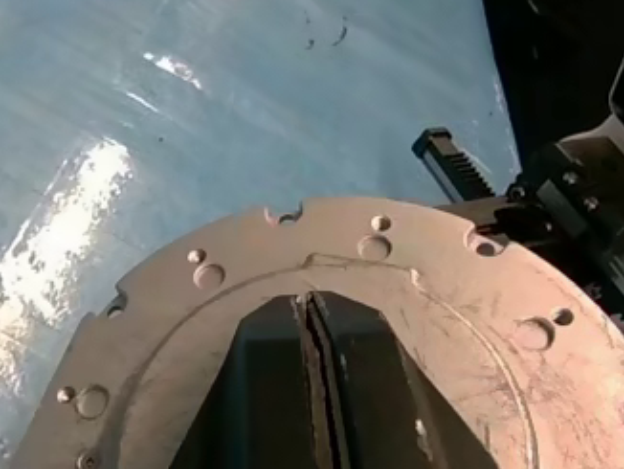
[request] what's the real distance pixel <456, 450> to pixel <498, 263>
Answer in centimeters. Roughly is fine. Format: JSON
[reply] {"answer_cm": 5}
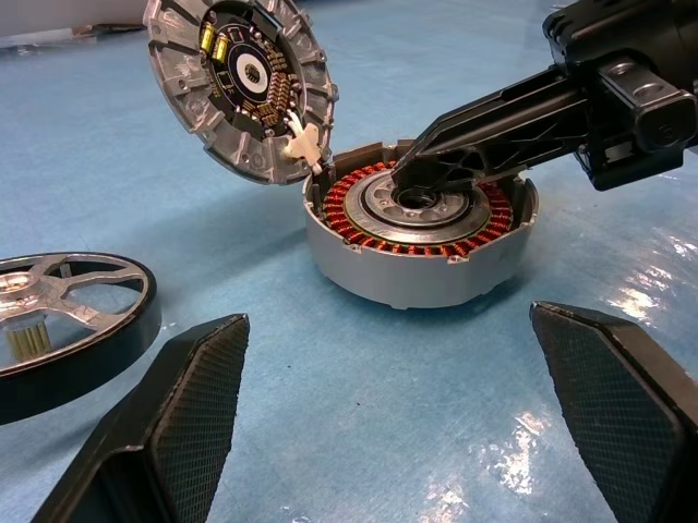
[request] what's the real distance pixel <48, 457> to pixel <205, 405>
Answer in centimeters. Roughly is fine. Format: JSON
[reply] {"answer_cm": 9}
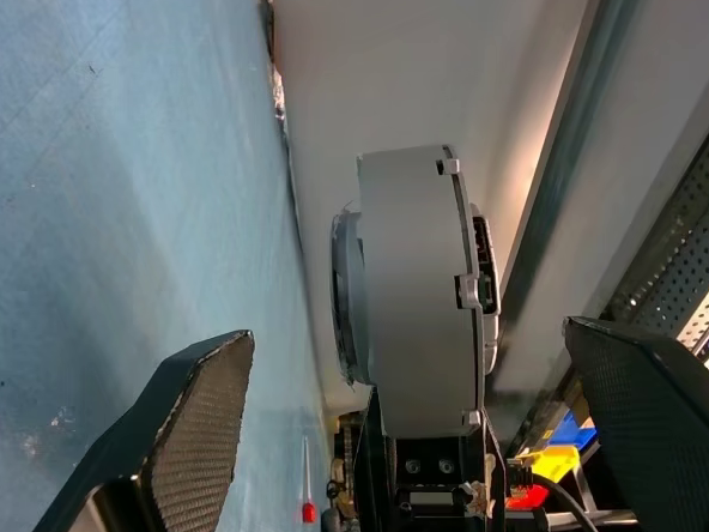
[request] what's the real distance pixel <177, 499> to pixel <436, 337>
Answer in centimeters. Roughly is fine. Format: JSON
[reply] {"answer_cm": 6}
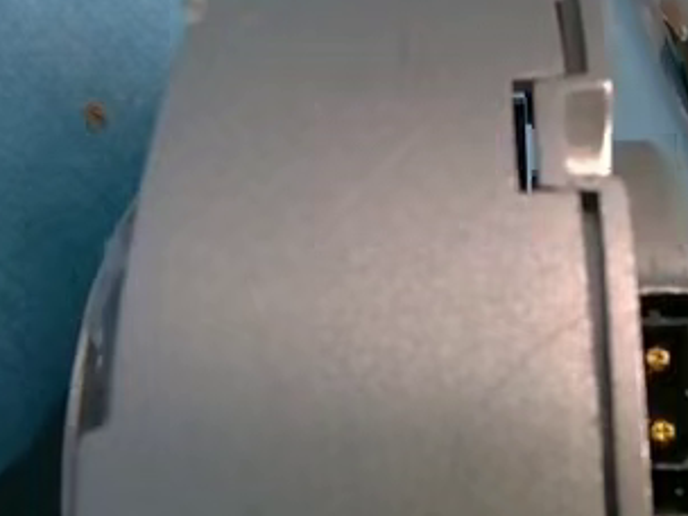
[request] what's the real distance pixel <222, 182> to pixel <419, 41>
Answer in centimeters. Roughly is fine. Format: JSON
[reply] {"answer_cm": 2}
